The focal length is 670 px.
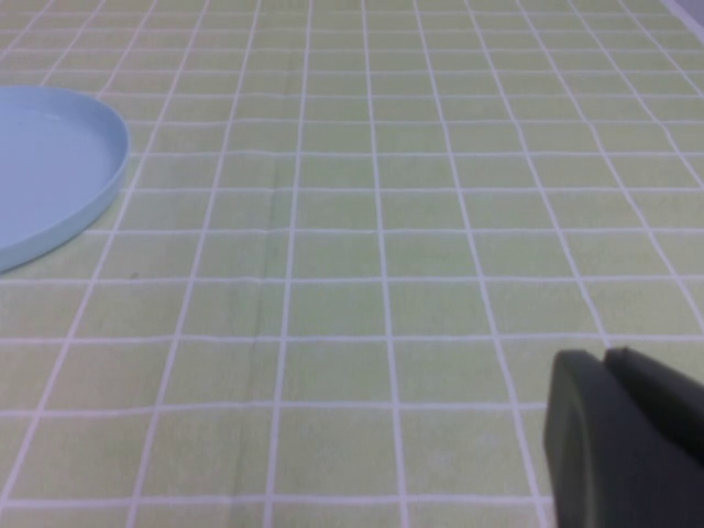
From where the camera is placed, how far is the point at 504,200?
0.393m

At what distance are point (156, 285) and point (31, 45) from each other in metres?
0.338

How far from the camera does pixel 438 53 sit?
1.784ft

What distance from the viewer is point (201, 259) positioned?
1.155 feet

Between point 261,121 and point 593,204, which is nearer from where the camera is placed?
point 593,204

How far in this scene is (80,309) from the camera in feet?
1.067

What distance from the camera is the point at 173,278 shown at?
0.341m

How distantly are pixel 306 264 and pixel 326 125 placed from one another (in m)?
0.144

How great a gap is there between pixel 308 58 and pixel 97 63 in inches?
6.54

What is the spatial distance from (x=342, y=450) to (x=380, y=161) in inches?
8.42

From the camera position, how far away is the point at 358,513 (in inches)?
9.72

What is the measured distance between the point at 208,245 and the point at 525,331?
0.171 metres

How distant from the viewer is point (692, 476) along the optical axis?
7.5 centimetres

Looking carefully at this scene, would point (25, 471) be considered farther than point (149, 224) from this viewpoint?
No

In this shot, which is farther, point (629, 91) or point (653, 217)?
point (629, 91)

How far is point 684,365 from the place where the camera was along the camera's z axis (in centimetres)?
30.0

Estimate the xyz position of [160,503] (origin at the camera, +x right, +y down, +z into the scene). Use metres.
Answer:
(-0.071, 0.084, 0.250)

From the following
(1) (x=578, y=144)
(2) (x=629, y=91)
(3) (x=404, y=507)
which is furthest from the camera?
(2) (x=629, y=91)

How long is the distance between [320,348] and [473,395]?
72 mm

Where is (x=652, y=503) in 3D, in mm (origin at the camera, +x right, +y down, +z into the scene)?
(31, 23, 69)

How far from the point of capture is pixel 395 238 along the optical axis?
0.367 meters

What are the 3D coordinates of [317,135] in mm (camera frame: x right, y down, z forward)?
(-22, -96, 447)

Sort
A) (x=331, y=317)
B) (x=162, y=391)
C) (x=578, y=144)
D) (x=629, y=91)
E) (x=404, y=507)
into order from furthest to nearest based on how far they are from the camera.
1. (x=629, y=91)
2. (x=578, y=144)
3. (x=331, y=317)
4. (x=162, y=391)
5. (x=404, y=507)
